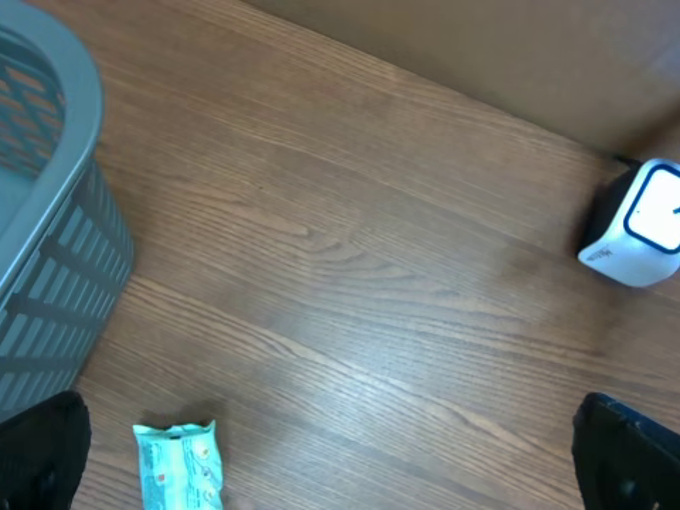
Q: In the direction the gripper is pointing, how far off is the teal packet? Measure in m.
A: 0.221
Q: how far left-right is the teal packet relative to the hand
Measure in m.
A: left 0.134
Q: Is the target, the grey plastic basket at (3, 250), left or right of where the fingers are?
A: left
Q: From what the wrist cam shows, up or down to be dead-on the teal packet?
A: down
Q: Suppose you drive the end effector forward by 0.2 m. Would you still come up short of the grey plastic basket? Answer yes or no.
A: No
